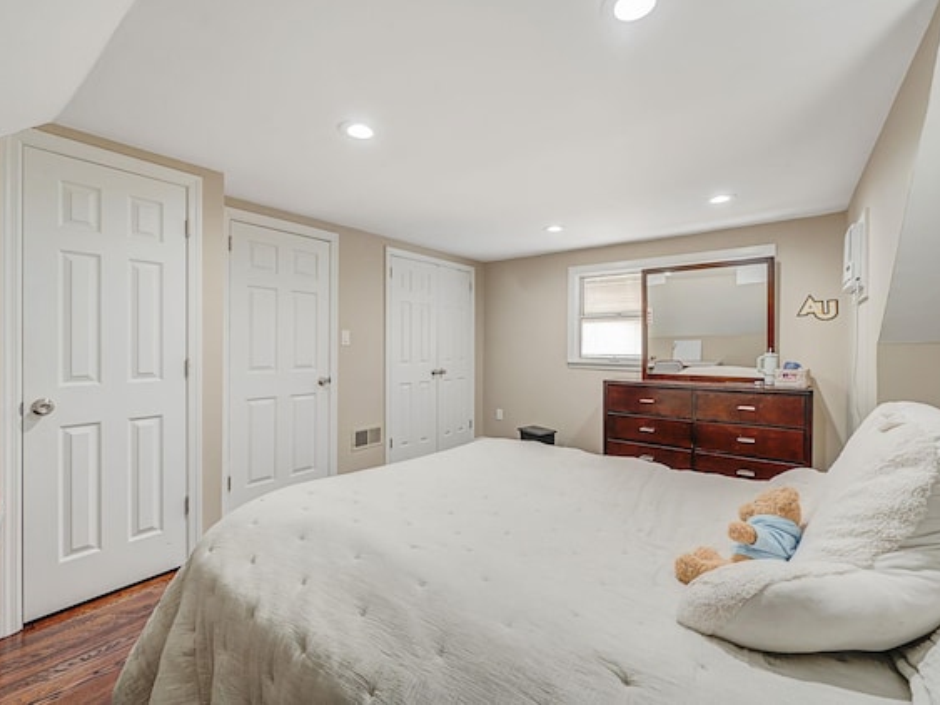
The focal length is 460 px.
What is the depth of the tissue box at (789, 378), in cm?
321.4
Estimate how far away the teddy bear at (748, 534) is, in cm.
116.0
